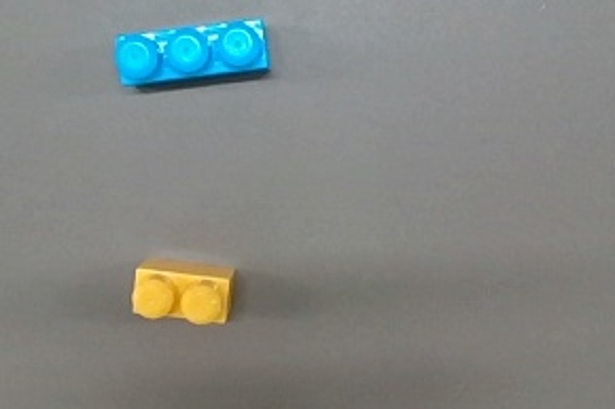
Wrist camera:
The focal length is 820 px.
The real width of the yellow block is roughly 4 centimetres.
The distance from the camera to the yellow block is 54 centimetres.
The true length of the yellow block, not its pixel size, is 6 centimetres.
